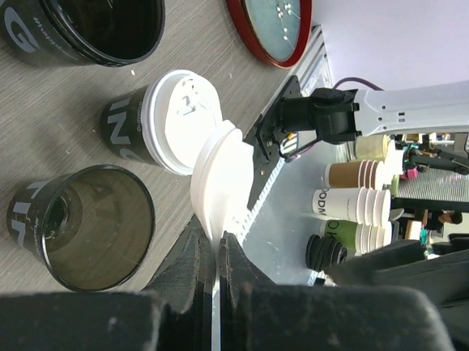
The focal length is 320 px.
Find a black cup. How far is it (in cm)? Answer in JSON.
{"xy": [52, 32], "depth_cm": 18.6}
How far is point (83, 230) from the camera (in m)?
0.291
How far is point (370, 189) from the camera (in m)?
0.724
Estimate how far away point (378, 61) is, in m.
0.763
